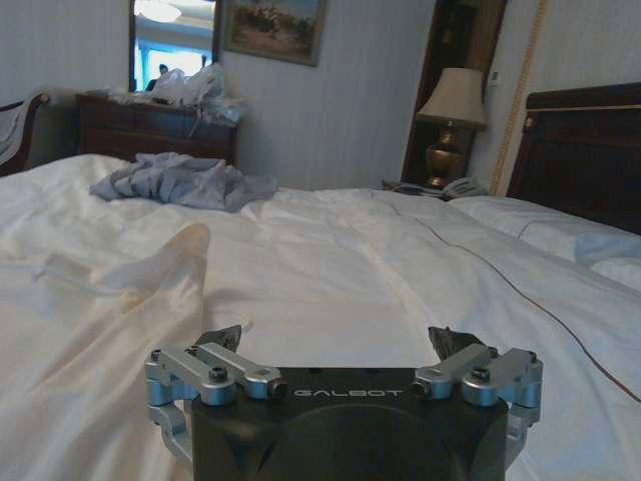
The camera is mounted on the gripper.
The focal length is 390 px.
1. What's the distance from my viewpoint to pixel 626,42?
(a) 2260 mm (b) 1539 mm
(b)
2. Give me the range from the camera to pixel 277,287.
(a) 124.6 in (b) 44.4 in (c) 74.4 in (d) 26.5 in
(d)
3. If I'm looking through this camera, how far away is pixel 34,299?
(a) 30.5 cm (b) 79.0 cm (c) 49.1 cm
(c)
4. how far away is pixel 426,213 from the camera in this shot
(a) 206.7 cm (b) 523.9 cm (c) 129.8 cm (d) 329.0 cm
(c)
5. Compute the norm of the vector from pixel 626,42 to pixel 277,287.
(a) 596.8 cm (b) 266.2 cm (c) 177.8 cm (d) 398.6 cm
(c)
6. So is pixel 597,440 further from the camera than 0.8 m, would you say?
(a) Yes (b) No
(b)
